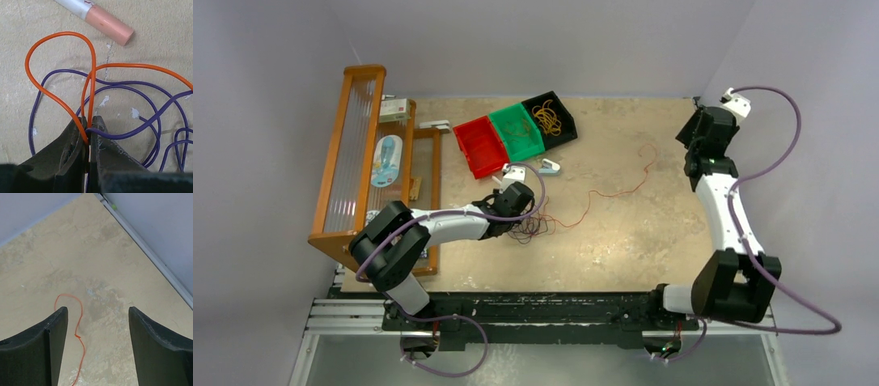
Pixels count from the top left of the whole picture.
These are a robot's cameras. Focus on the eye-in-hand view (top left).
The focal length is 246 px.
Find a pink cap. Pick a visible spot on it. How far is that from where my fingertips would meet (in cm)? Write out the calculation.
Where the fingertips would meet: pixel (89, 121), depth ~ 14.8 cm
Pink cap: pixel (109, 24), depth ~ 15.6 cm
Ahead = object depth - fingertip depth = 15.6 - 14.8 = 0.8 cm
Right of the fingertips ~ 1.2 cm
Down from the fingertips ~ -6.0 cm
Straight-line distance = sqrt(ahead**2 + right**2 + down**2) = sqrt(0.8**2 + 1.2**2 + (-6.0)**2) = 6.2 cm
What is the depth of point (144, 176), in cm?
3.2
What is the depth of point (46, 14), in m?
0.17
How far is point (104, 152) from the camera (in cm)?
8.8
